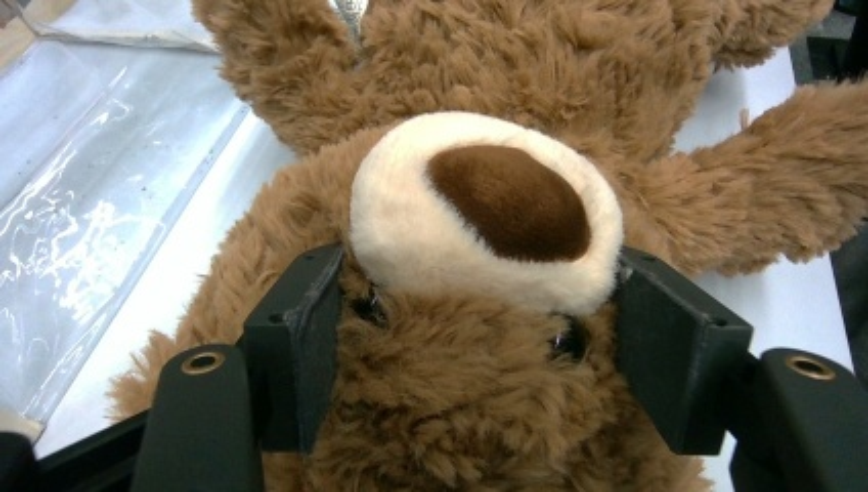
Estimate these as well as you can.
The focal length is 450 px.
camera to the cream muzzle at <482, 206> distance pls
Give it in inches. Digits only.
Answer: 3
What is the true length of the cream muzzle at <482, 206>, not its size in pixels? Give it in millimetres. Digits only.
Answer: 55
